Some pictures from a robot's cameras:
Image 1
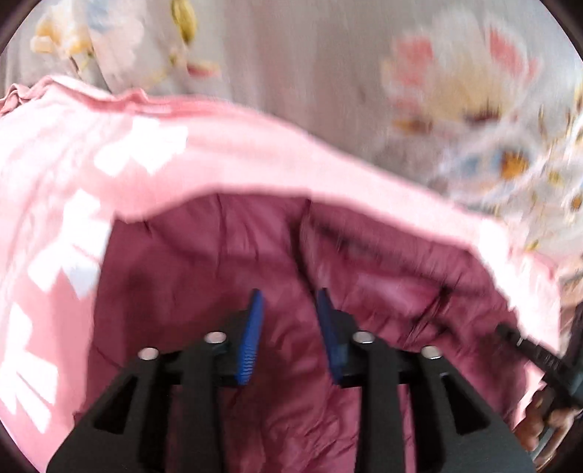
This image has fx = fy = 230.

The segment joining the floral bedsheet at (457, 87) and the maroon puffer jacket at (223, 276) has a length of 28.8 cm.
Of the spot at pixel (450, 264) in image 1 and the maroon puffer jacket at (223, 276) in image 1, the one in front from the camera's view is the maroon puffer jacket at (223, 276) in image 1.
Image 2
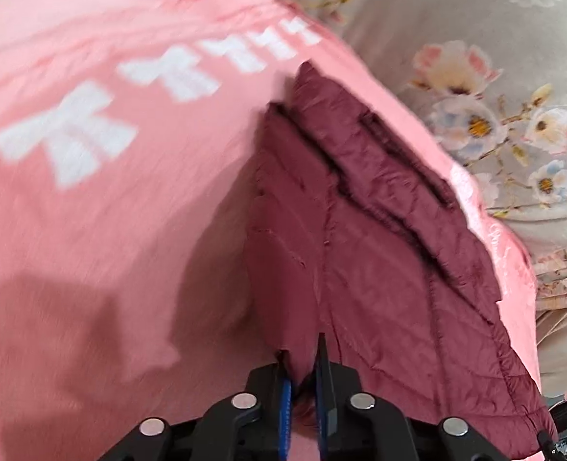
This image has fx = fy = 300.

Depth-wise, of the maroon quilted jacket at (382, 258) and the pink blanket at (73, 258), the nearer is the pink blanket.
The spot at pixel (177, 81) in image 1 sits 20.9 cm from the camera.
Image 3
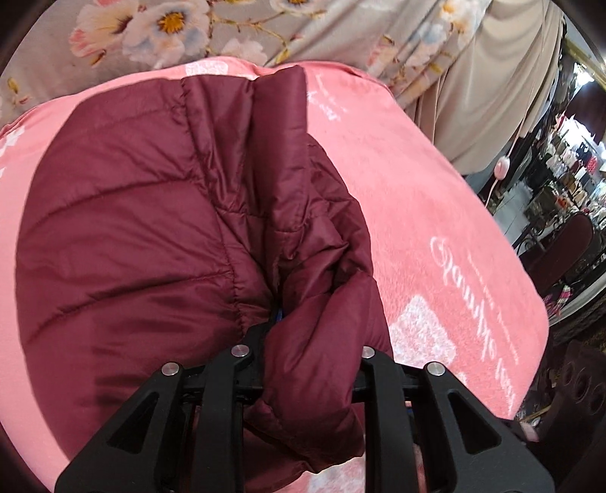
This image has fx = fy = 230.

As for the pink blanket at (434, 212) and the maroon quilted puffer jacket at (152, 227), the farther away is the pink blanket.
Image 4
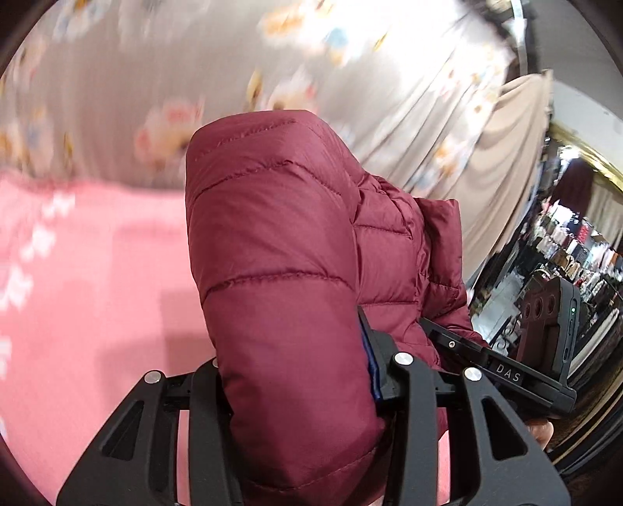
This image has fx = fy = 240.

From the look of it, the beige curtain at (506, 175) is 76.7 cm from the camera.
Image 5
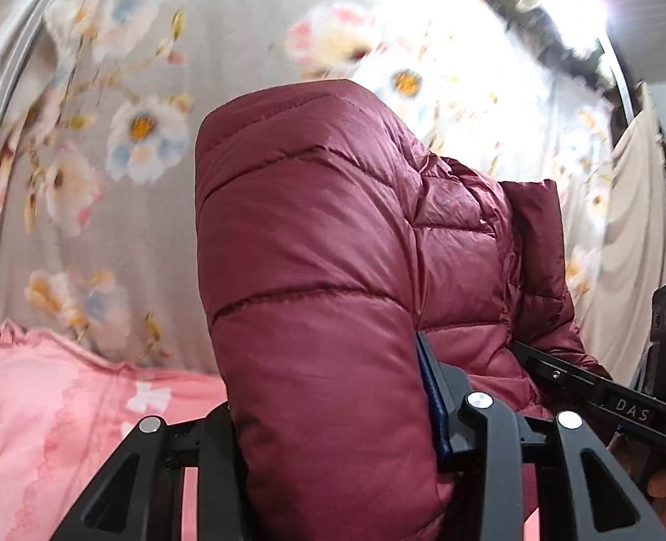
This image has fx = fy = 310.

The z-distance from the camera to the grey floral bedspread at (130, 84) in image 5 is 39.2 cm.
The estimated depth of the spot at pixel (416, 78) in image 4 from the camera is 57.4 cm.
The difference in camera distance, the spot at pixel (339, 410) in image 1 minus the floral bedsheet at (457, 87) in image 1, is -2.3 cm.
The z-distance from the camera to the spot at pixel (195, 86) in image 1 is 21.8 cm.
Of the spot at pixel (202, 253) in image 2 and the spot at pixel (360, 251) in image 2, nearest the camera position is the spot at pixel (202, 253) in image 2.
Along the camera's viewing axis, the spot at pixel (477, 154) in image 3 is 70.4 cm out.
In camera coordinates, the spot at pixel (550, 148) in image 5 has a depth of 76.8 cm.
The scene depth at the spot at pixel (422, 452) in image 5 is 6.6 cm.
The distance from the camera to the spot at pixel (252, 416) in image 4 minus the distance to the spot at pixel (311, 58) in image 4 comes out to -39.4 cm.
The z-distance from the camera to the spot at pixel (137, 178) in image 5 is 45.9 cm.
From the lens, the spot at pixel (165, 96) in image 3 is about 14.4 cm away.
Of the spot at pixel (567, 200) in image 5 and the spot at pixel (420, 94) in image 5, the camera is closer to the spot at pixel (420, 94) in image 5.
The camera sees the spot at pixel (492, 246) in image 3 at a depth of 34.4 cm.
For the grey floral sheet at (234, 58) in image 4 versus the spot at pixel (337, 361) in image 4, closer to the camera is the spot at pixel (337, 361) in image 4.
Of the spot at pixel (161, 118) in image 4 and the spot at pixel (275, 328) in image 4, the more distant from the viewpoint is the spot at pixel (161, 118) in image 4.
